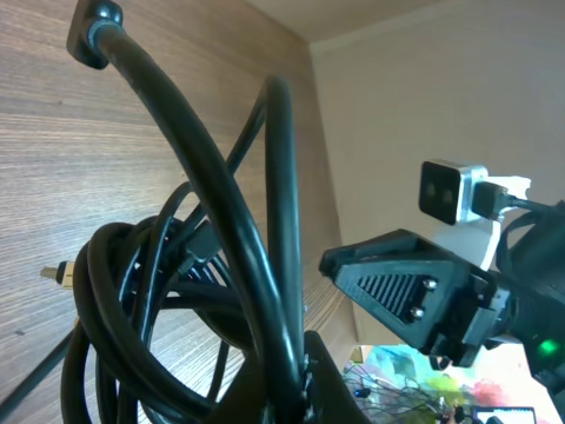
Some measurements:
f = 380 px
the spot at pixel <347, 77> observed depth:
92.1 centimetres
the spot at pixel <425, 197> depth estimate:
28.1 centimetres
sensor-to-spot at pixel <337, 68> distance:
92.9 centimetres
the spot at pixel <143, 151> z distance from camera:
42.6 centimetres
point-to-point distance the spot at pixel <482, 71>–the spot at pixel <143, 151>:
71.9 centimetres
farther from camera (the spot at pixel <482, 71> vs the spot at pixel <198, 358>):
The spot at pixel <482, 71>
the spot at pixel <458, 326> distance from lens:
24.0 centimetres
